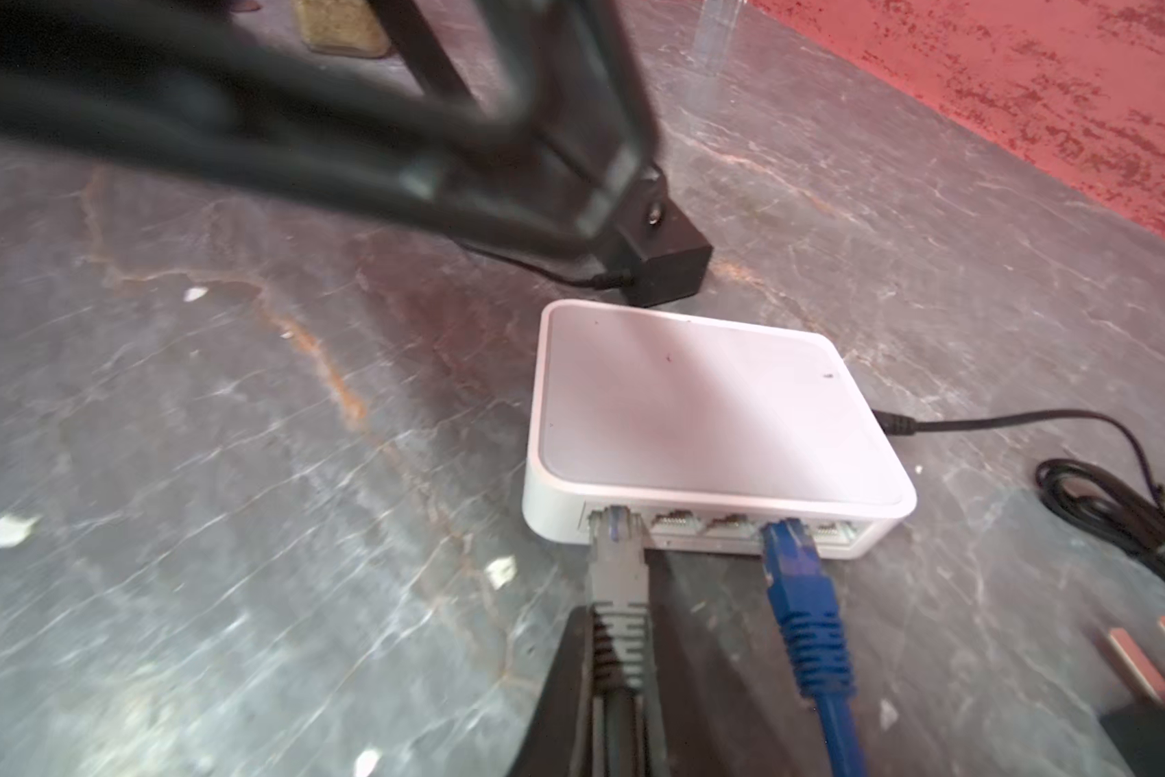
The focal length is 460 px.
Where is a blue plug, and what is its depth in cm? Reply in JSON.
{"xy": [803, 601], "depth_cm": 10.5}
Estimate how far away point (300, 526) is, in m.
0.121
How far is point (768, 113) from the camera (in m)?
0.353
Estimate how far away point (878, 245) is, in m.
0.259
